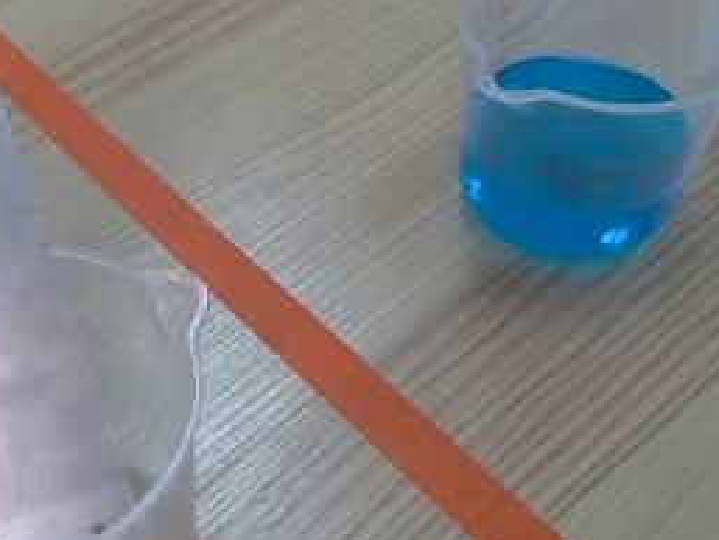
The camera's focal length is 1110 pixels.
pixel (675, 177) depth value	36.6cm
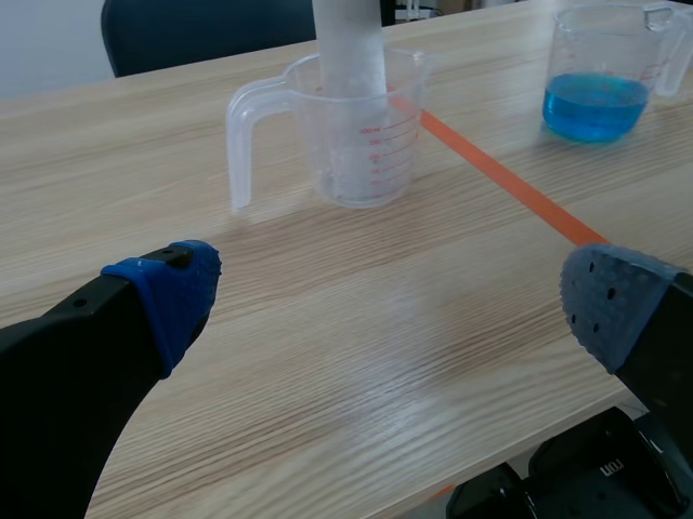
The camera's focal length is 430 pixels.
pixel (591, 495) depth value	37.2cm
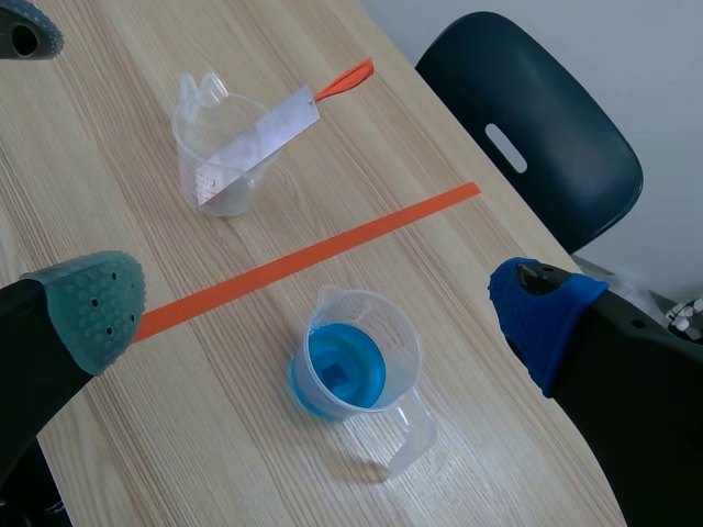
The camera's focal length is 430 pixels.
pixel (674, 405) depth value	6.7cm
